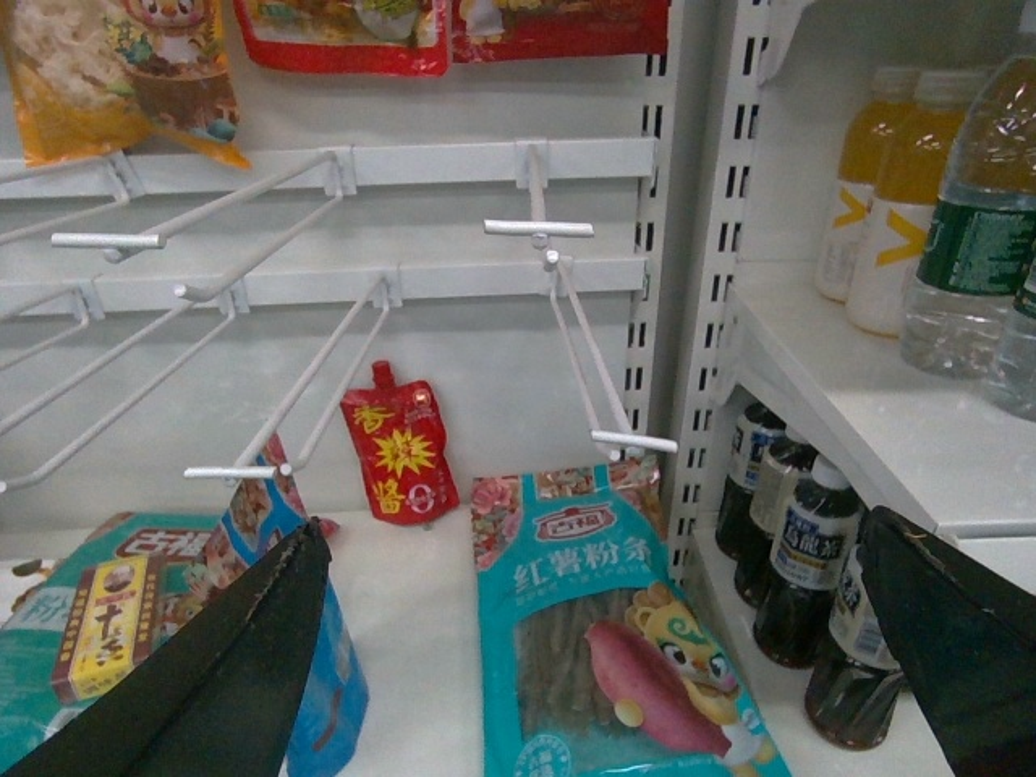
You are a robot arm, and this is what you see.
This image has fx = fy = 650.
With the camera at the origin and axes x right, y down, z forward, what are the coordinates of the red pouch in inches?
-5.5, 2.3, 26.0

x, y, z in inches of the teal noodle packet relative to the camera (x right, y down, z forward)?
2.2, 7.2, 19.0

